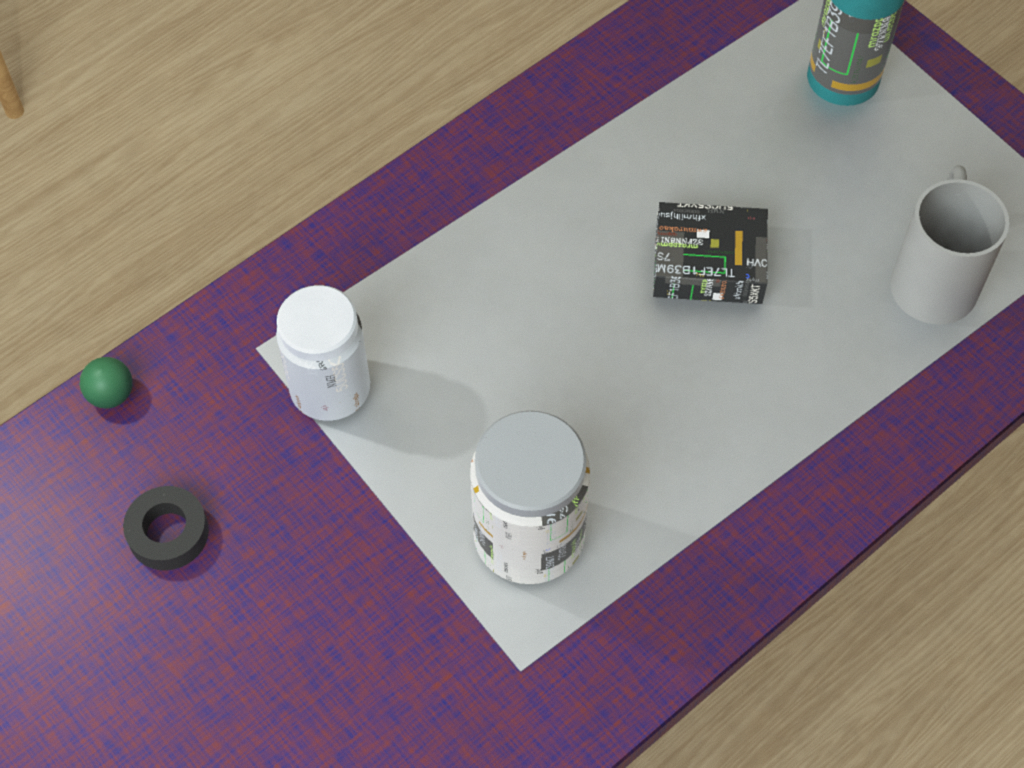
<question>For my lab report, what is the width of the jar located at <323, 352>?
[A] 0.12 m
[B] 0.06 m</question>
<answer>[B]</answer>
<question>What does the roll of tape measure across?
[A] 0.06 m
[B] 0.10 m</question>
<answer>[A]</answer>
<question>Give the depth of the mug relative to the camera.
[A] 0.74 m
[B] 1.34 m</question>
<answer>[B]</answer>
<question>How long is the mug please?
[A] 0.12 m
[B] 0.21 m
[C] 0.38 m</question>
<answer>[A]</answer>
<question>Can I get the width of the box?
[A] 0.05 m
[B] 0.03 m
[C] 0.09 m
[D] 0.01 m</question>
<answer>[C]</answer>
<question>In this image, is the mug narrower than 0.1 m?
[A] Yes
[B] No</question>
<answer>[A]</answer>
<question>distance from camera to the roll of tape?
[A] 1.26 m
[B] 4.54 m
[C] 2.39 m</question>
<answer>[A]</answer>
